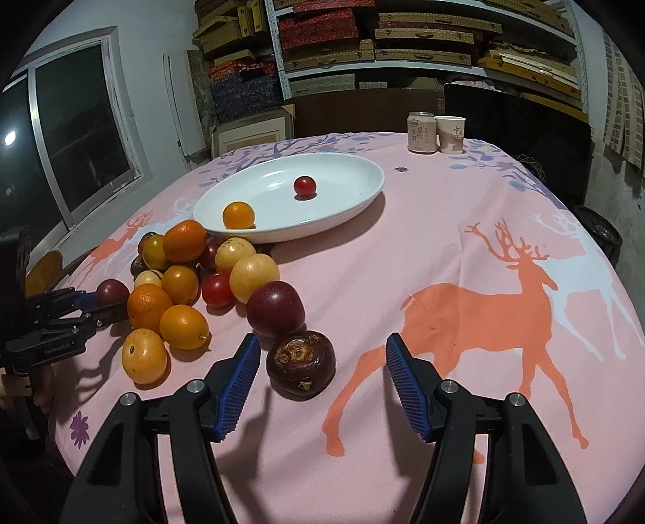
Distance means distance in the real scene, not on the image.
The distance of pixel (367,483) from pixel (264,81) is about 183 cm.
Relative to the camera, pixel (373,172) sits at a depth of 32 cm.
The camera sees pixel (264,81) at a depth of 123 cm.
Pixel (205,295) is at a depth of 19 cm.
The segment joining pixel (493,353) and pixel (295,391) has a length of 13 cm.
